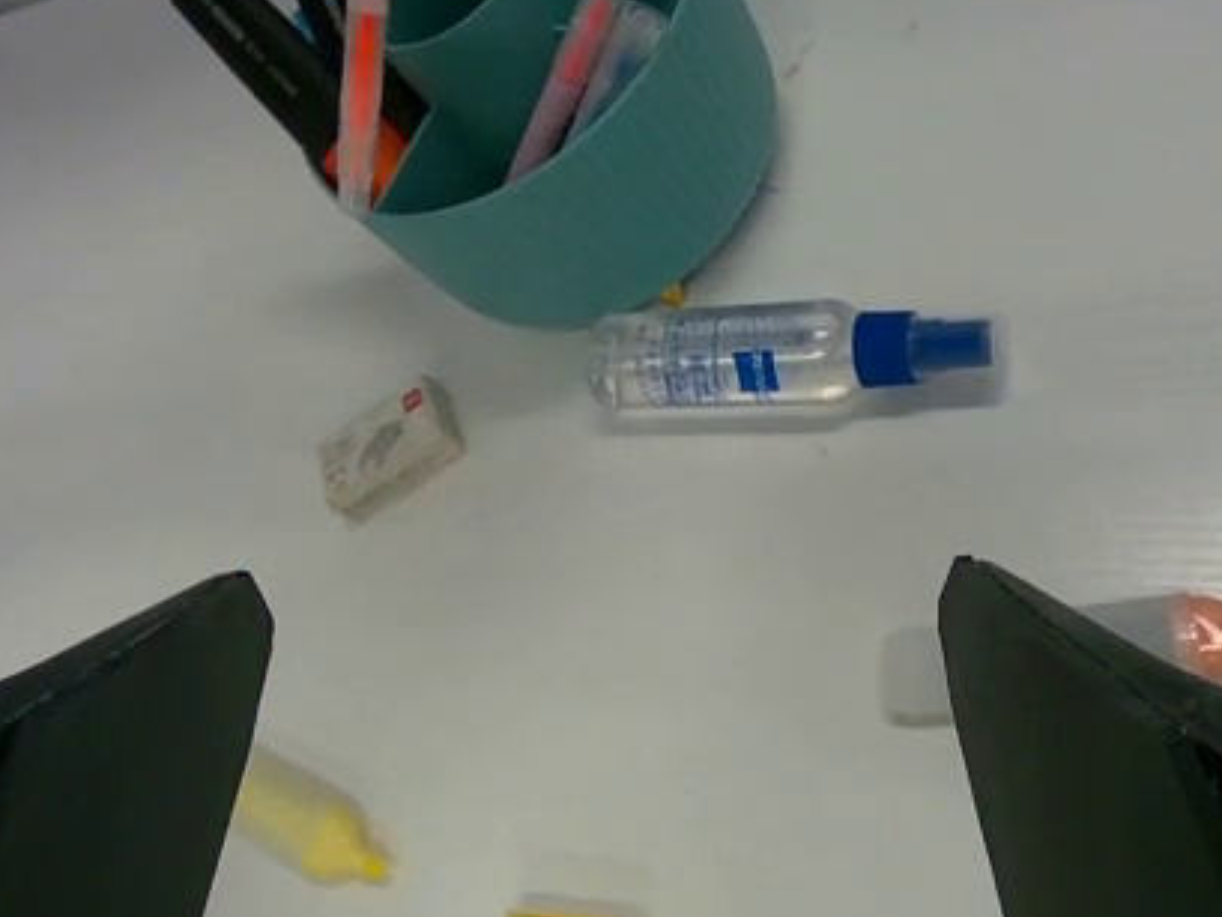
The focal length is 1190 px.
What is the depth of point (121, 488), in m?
0.513
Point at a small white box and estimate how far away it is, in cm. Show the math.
Pixel: (401, 443)
Opposite edges: (327, 489), (450, 410)
Span in pixels = √((450 − 327)² + (489 − 410)²) = 146 px
Real span ≈ 5.6 cm
Distance = focal length × real span / span in pixels = 1190 × 5.6 / 146 = 45.6 cm
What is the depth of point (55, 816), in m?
0.096
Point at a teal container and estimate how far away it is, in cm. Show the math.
Pixel: (572, 243)
Opposite edges: (402, 69), (776, 107)
Span in pixels = √((776 − 402)² + (107 − 69)²) = 376 px
Real span ≈ 12.0 cm
Distance = focal length × real span / span in pixels = 1190 × 12.0 / 376 = 38.0 cm
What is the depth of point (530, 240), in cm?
35.6
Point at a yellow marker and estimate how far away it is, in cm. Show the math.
Pixel: (294, 810)
Opposite edges: (289, 867), (333, 789)
Span in pixels = √((333 − 289)² + (867 − 789)²) = 90 px
Real span ≈ 2.7 cm
Distance = focal length × real span / span in pixels = 1190 × 2.7 / 90 = 35.7 cm
